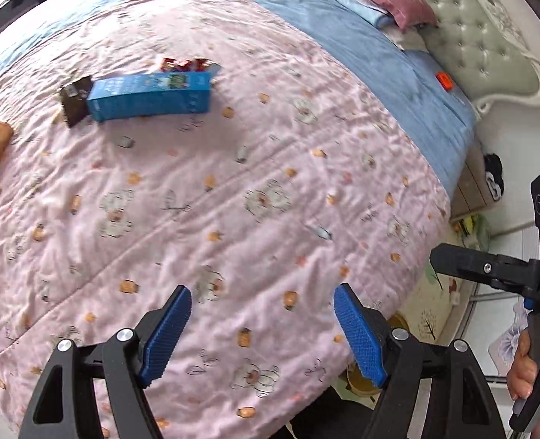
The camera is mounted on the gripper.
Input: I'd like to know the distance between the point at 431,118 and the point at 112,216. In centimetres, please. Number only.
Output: 84.7
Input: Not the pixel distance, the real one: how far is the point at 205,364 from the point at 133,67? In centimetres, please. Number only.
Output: 47.7
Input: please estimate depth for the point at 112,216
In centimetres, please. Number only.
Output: 22.5
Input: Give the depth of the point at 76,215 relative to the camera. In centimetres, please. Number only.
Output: 20.9
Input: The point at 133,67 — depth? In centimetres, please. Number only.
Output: 29.6
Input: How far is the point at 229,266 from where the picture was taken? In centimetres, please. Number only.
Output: 25.6
